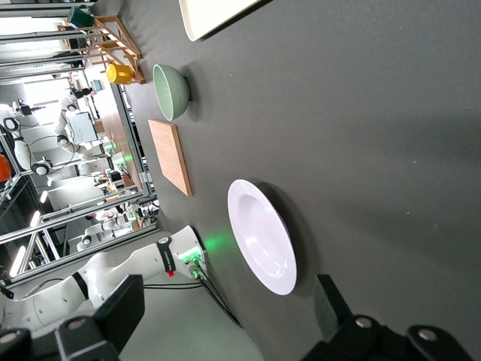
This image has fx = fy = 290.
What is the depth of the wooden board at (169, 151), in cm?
101.3
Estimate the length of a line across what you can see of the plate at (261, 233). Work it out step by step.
True size: about 21.4 cm
Edge pixels: (237, 180), (287, 293)
Size in the image = sqrt((287 - 237)^2 + (293 - 180)^2) = 124 px
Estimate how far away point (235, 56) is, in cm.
47.0
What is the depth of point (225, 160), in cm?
64.1
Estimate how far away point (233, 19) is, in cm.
44.5
